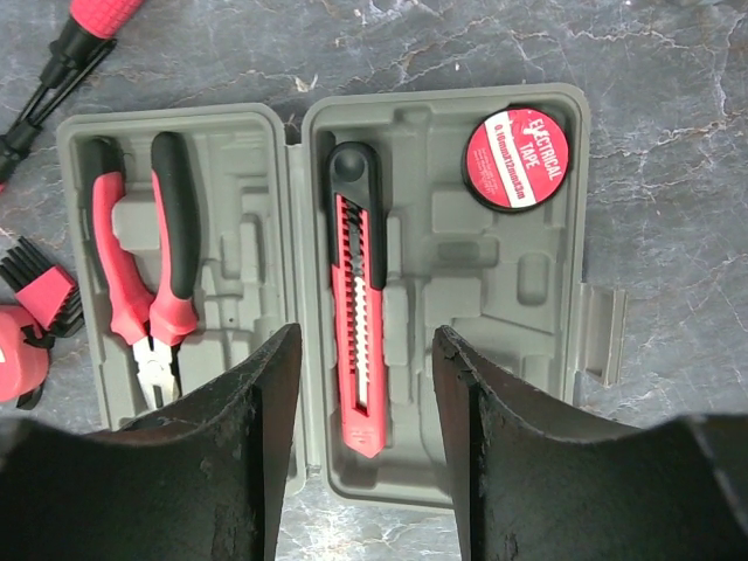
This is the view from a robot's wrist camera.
Side to side, the width of the red cutter seen at (354,184) is about 2.3 centimetres.
Edge to edge, the round red tape roll seen at (516,163) spans 4.3 centimetres.
Along its longest axis, the red cutter seen at (354,184) measures 15.8 centimetres.
Looking at the round red tape roll seen at (516,163) and the screwdriver seen at (87,41), the camera sits closer to the round red tape roll.
The distance between the camera and the red cutter seen at (354,184) comes out to 20.9 centimetres.
